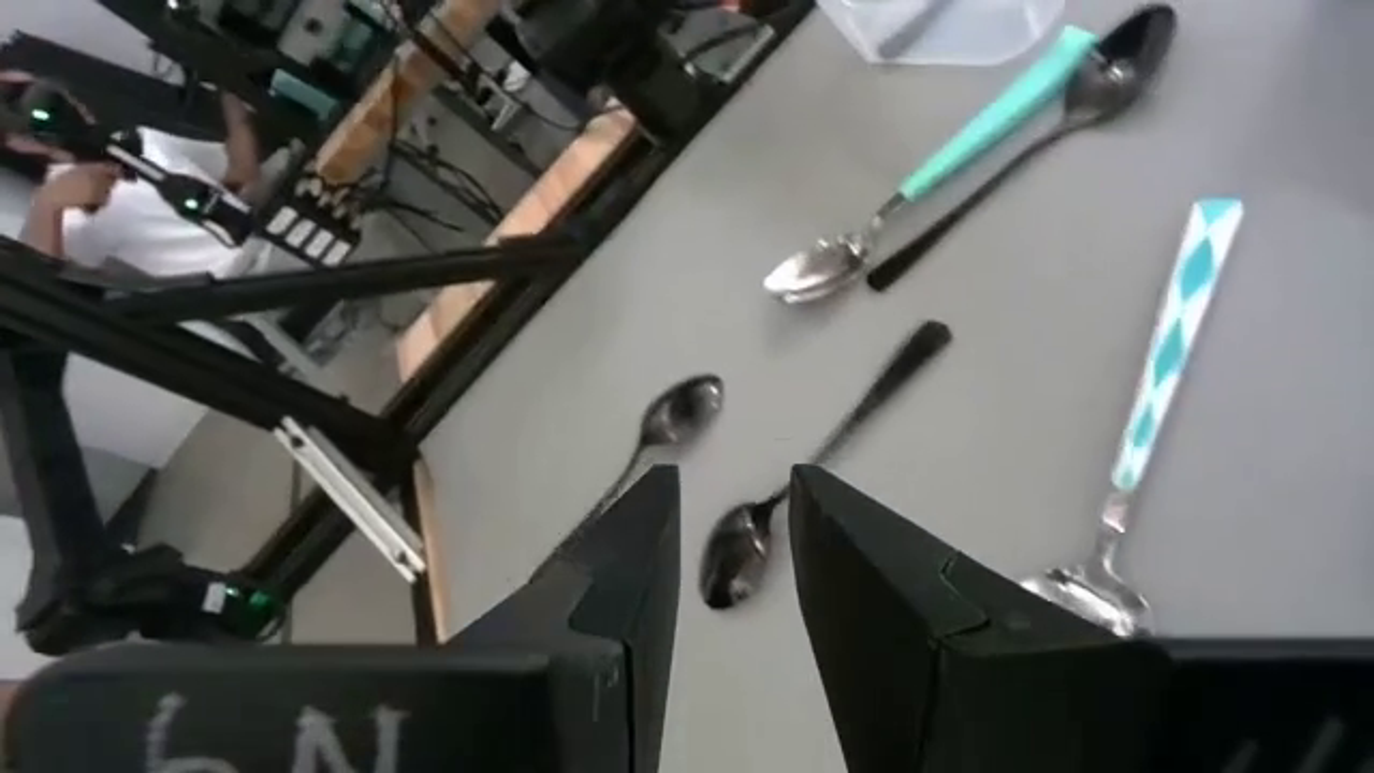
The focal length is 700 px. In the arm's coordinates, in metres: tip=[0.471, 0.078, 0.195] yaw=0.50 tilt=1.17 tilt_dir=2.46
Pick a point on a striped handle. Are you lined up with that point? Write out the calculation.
Striped handle: pixel (1214, 217)
Spot straight below the gripper: (1109, 714)
Error right in the picture ≈ 0.094 m
Error up in the picture ≈ 0.154 m
Picture right, in the arm's axes = (cos(yaw), sin(yaw)) = (cos(0.50), sin(0.50)) = (0.878, 0.479)
Picture up, in the arm's axes = (-sin(yaw), cos(yaw)) = (-0.479, 0.878)
Move = error right × picture right + error up × picture up = 0.094 × (0.878, 0.479) + 0.154 × (-0.479, 0.878) = (0.009, 0.180) m
Goal = tip + move = (0.471, 0.078) + (0.009, 0.180) = (0.480, 0.258) m
Length of the move = √(0.009² + 0.180²) = 0.180 m
Lined up (within 0.02 m)? 0.180 ≥ 0.02, so no
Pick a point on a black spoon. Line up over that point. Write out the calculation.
Black spoon: pixel (1119, 71)
Spot straight below the gripper: (1109, 714)
Error right in the picture ≈ 0.096 m
Error up in the picture ≈ 0.241 m
Picture right, in the arm's axes = (cos(yaw), sin(yaw)) = (cos(0.50), sin(0.50)) = (0.878, 0.479)
Picture up, in the arm's axes = (-sin(yaw), cos(yaw)) = (-0.479, 0.878)
Move = error right × picture right + error up × picture up = 0.096 × (0.878, 0.479) + 0.241 × (-0.479, 0.878) = (-0.031, 0.258) m
Goal = tip + move = (0.471, 0.078) + (-0.031, 0.258) = (0.440, 0.336) m
Length of the move = √((-0.031)² + 0.258²) = 0.260 m
Lined up before the move (within 0.02 m)? 0.260 ≥ 0.02, so no
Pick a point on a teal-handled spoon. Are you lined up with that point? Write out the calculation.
Teal-handled spoon: pixel (819, 269)
Spot straight below the gripper: (1109, 714)
Error right in the picture ≈ -0.059 m
Error up in the picture ≈ 0.220 m
Picture right, in the arm's axes = (cos(yaw), sin(yaw)) = (cos(0.50), sin(0.50)) = (0.878, 0.479)
Picture up, in the arm's axes = (-sin(yaw), cos(yaw)) = (-0.479, 0.878)
Move = error right × picture right + error up × picture up = -0.059 × (0.878, 0.479) + 0.220 × (-0.479, 0.878) = (-0.157, 0.165) m
Goal = tip + move = (0.471, 0.078) + (-0.157, 0.165) = (0.314, 0.243) m
Length of the move = √((-0.157)² + 0.165²) = 0.228 m
Lined up (within 0.02 m)? 0.228 ≥ 0.02, so no
